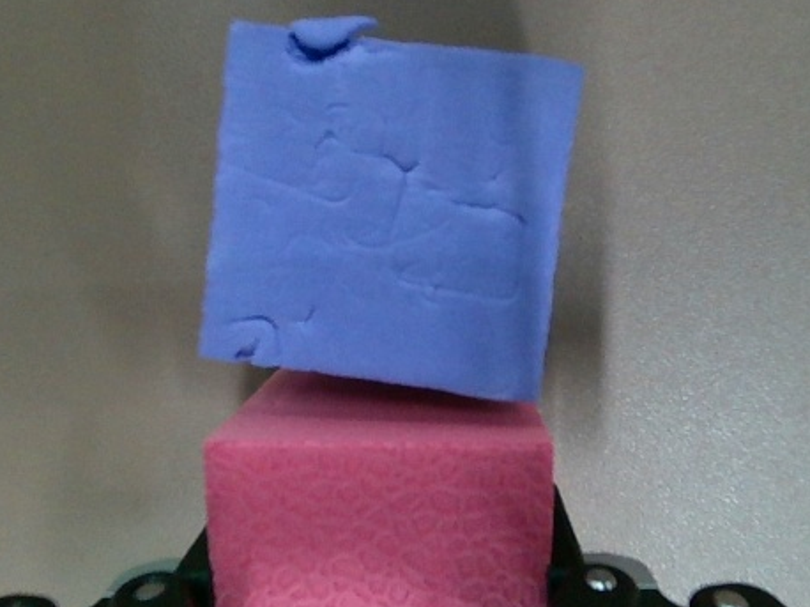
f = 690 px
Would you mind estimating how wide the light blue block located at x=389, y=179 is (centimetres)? 6.0 cm
